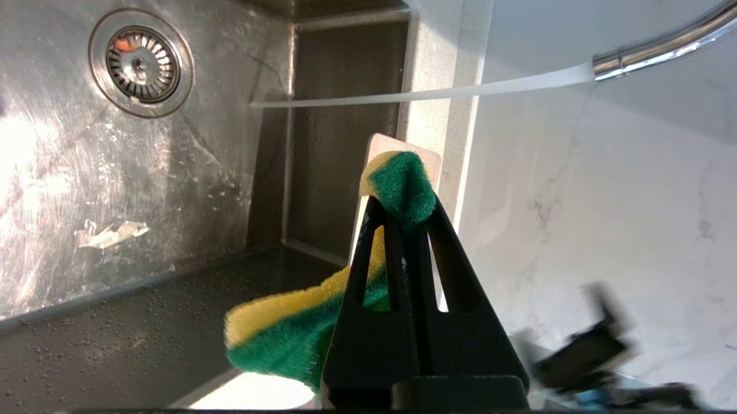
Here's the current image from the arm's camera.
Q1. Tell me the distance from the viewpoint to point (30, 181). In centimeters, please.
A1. 36.6cm

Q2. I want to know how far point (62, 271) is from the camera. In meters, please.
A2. 0.397m

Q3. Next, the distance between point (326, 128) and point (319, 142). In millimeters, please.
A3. 27mm

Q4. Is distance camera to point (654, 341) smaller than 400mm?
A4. no

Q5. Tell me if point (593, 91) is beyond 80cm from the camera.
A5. no

